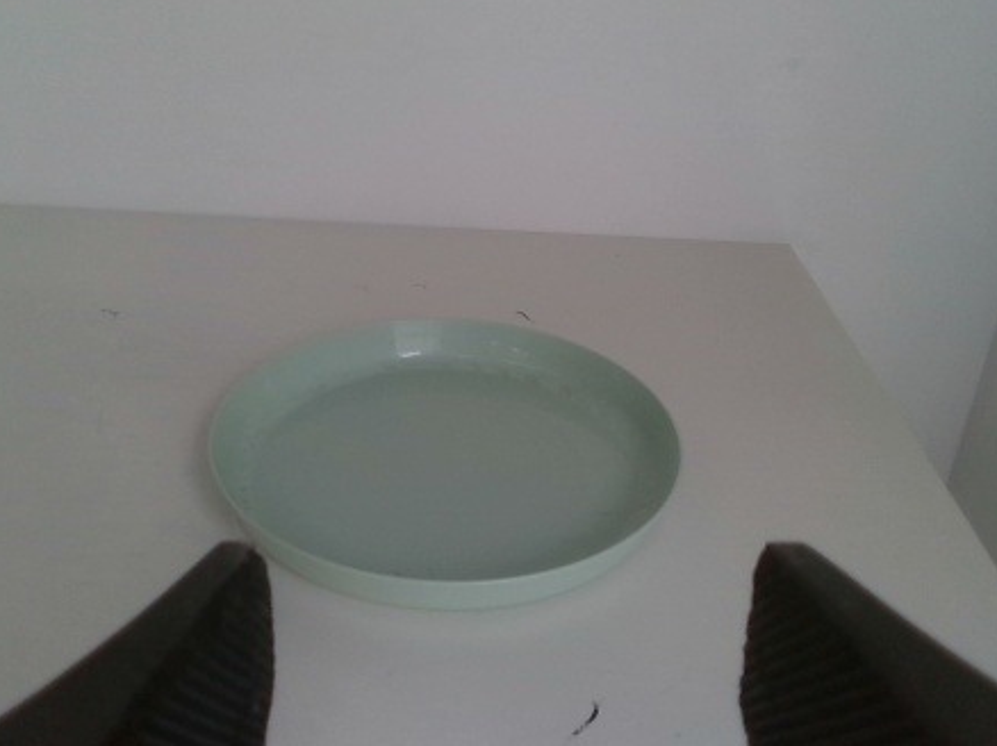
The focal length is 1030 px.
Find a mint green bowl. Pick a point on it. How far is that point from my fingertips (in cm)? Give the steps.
Where the fingertips would meet: at (519, 608), depth ≈ 11.9 cm
Mint green bowl: at (445, 453), depth ≈ 42.8 cm
Forward = object depth - fingertip depth = 42.8 - 11.9 = 30.9 cm
Right of the fingertips ≈ -1.4 cm
Down from the fingertips ≈ 1.8 cm
Total distance = sqrt(forward^2 + right^2 + down^2) = sqrt(30.9^2 + (-1.4)^2 + 1.8^2) = 31.0 cm
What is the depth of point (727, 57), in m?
0.60
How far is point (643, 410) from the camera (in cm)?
43.9
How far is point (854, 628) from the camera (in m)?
0.09
